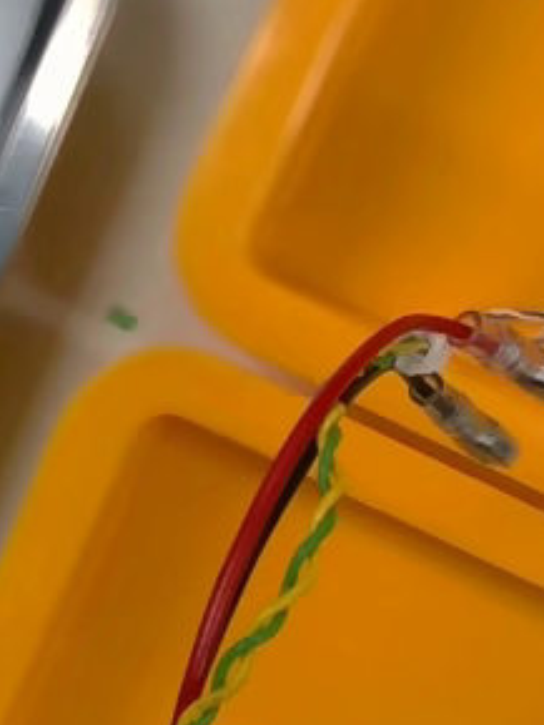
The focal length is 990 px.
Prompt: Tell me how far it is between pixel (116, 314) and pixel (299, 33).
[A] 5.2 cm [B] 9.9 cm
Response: B

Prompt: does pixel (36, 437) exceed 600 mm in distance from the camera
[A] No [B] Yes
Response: A

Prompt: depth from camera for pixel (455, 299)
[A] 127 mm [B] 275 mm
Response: B

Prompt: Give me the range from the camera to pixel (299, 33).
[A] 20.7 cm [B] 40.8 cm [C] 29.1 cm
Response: A

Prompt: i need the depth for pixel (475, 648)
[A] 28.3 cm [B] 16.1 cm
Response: A

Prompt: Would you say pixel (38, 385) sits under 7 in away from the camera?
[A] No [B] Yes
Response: A

